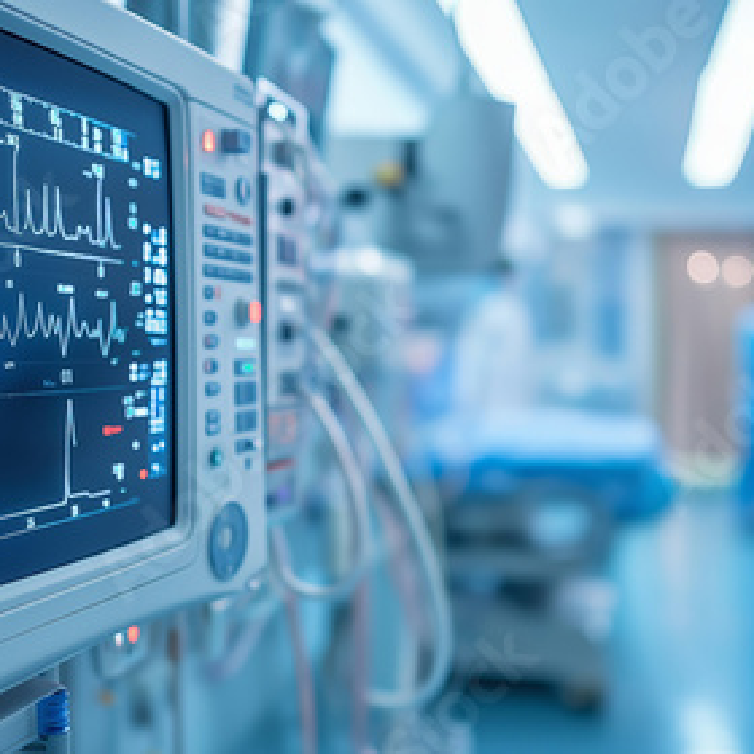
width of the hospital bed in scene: 0.85 m.
